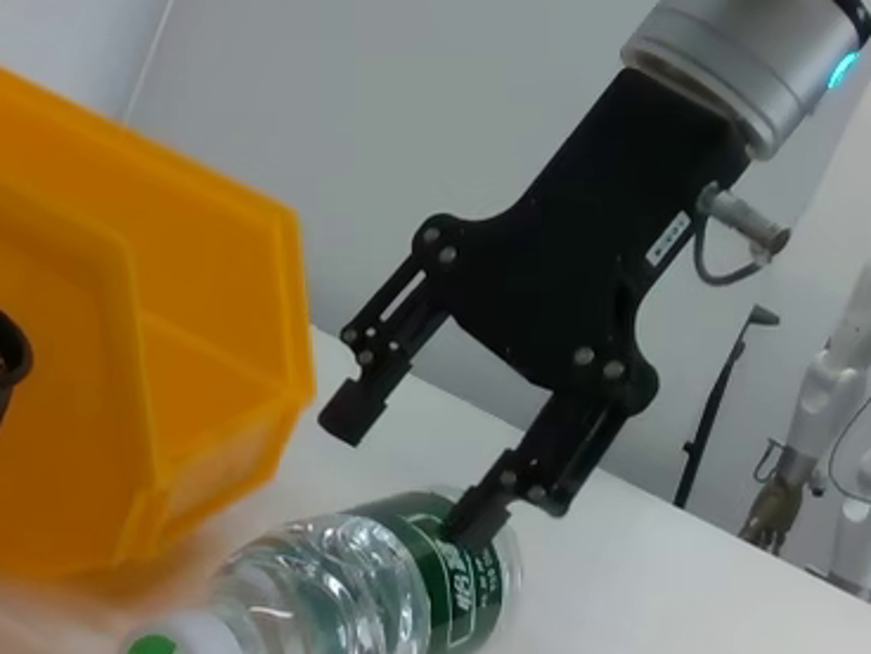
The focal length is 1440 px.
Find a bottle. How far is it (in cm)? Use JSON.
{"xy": [320, 619], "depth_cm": 40.5}
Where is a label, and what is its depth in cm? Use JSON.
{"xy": [462, 581], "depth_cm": 45.7}
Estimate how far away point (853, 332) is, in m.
2.23
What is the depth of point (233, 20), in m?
0.89
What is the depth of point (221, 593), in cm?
40.0
